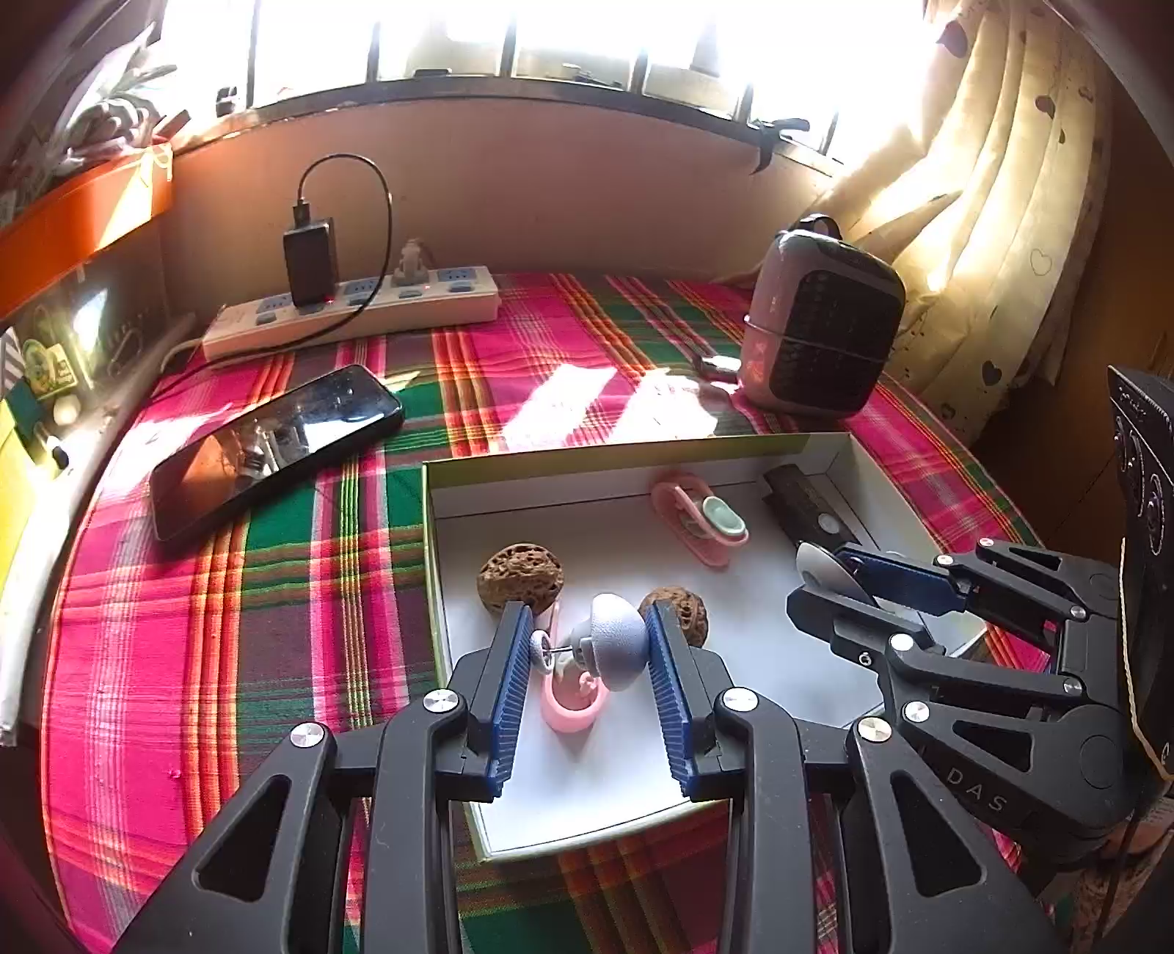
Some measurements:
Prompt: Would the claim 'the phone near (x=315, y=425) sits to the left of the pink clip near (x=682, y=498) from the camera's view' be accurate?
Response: yes

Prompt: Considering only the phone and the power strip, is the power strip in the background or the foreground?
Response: the background

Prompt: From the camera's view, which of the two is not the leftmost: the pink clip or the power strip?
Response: the pink clip

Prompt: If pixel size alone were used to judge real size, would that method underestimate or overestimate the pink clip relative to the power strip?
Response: overestimate

